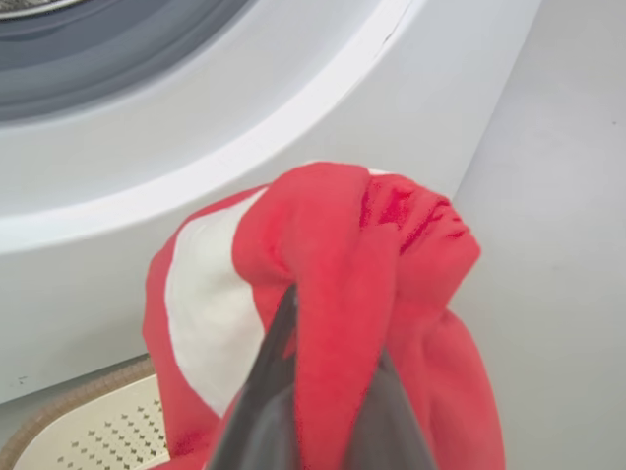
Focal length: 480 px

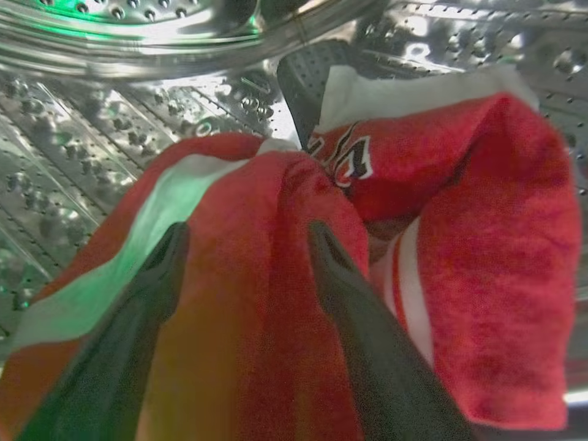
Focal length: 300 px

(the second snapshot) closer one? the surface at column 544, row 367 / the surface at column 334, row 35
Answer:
surface at column 544, row 367
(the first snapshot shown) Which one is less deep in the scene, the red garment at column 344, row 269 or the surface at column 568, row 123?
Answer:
red garment at column 344, row 269
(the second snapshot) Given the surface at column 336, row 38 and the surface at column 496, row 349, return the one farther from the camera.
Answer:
surface at column 336, row 38
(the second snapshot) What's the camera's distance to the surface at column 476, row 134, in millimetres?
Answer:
120
